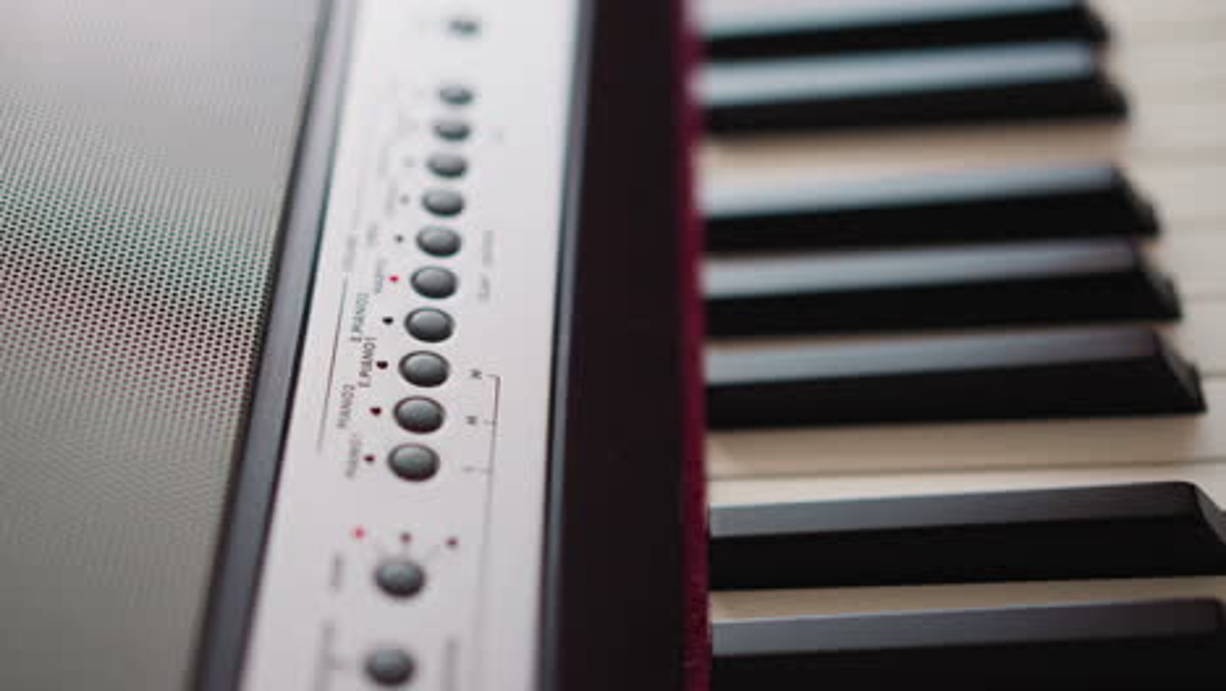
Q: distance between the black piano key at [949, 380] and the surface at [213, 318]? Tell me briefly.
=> Straight line: 13.9 cm.
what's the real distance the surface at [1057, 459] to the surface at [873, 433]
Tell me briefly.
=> Around 3.4 cm.
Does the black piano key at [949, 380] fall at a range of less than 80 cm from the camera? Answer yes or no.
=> yes
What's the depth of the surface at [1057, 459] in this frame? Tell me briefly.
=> 40.8 cm, roughly.
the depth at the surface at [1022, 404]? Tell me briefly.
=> Maybe 41.4 cm.
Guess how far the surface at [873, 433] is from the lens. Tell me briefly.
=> 41.5 cm.
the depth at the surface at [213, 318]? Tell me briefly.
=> 36.6 cm.
